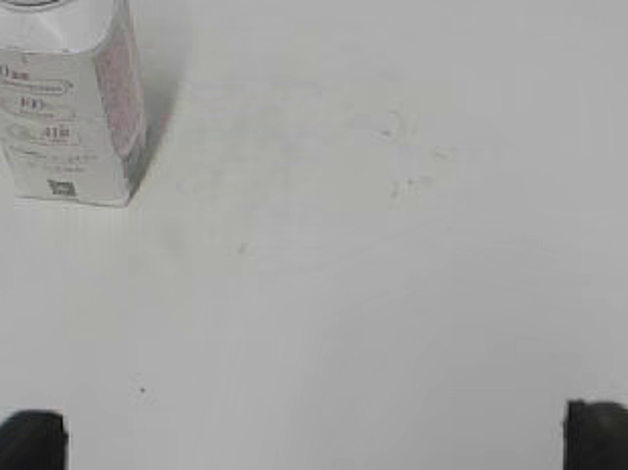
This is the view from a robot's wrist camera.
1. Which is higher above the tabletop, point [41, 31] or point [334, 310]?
Point [41, 31] is higher.
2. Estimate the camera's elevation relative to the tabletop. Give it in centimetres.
The camera is at 33.7 cm.
